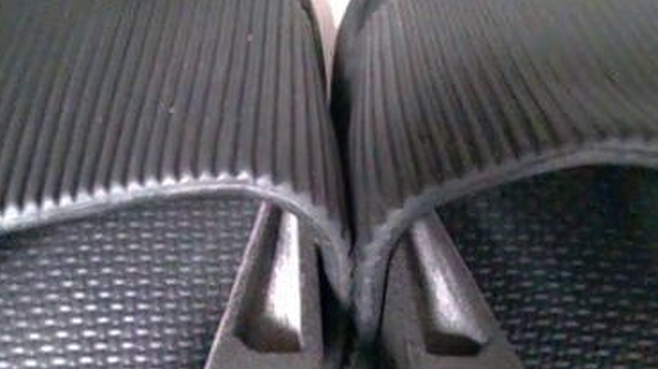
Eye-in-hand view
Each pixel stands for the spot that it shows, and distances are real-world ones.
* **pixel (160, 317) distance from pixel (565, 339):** 0.09 metres
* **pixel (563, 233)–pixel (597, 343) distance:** 0.03 metres
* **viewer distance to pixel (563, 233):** 0.15 metres
